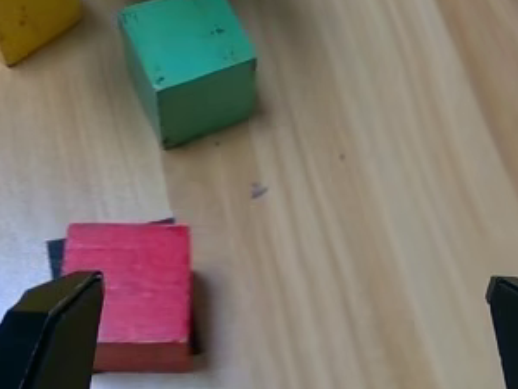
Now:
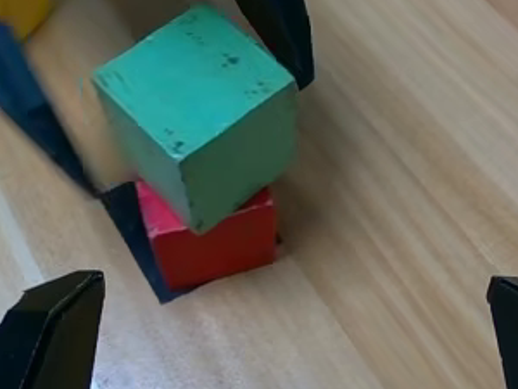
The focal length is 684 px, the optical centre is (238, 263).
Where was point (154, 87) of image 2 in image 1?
moved
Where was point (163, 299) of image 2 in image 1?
hidden
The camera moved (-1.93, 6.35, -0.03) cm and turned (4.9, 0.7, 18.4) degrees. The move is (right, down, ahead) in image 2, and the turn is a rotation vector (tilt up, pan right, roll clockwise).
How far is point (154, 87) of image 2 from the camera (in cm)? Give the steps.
Match in image 1: it moved, so can't triangulate
Depth: about 19.0 cm
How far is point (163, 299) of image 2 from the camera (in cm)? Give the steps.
Match in image 1: hidden, so can't triangulate
Depth: about 24.1 cm
